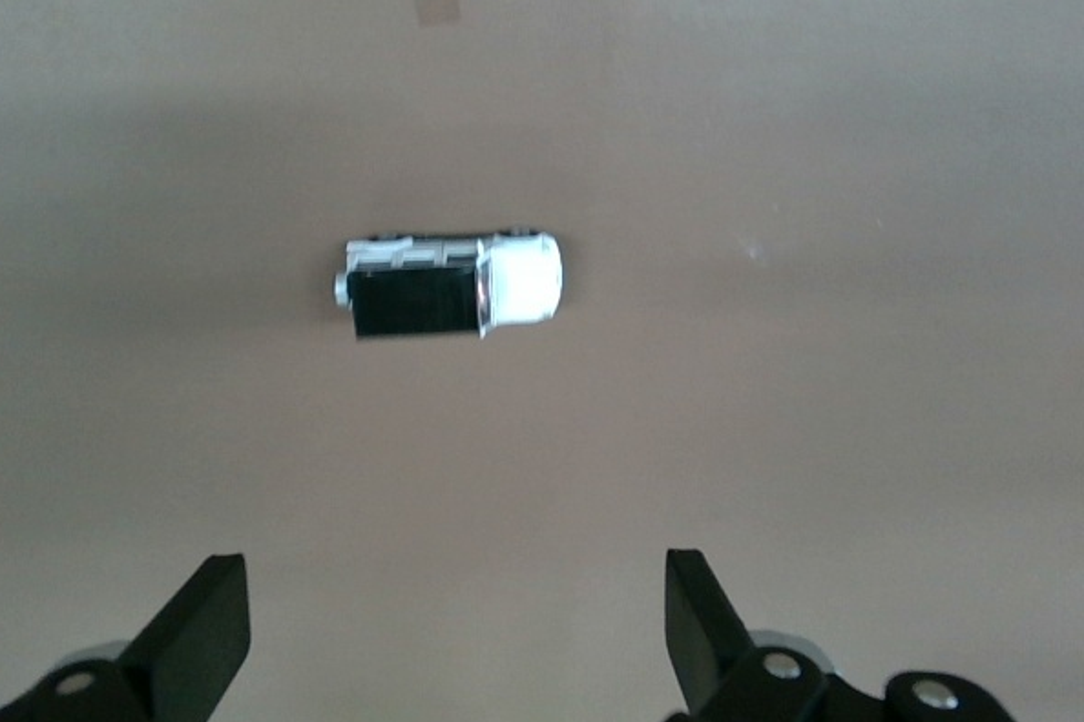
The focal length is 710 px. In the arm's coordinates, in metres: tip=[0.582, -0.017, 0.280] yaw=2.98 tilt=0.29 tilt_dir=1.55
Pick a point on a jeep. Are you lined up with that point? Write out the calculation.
Jeep: pixel (449, 285)
Going straight down, the gripper lands at: (466, 227)
Error right in the picture ≈ -0.010 m
Error up in the picture ≈ -0.020 m
Picture right, in the arm's axes = (cos(yaw), sin(yaw)) = (cos(2.98), sin(2.98)) = (-0.987, 0.161)
Picture up, in the arm's axes = (-sin(yaw), cos(yaw)) = (-0.161, -0.987)
Move = error right × picture right + error up × picture up = -0.010 × (-0.987, 0.161) + (-0.020) × (-0.161, -0.987) = (0.013, 0.018) m
New position = tip + move = (0.582, -0.017) + (0.013, 0.018) = (0.595, 0.001) m
Length of the move = √(0.013² + 0.018²) = 0.022 m
Lined up (within 0.02 m)? 0.022 ≥ 0.02, so no
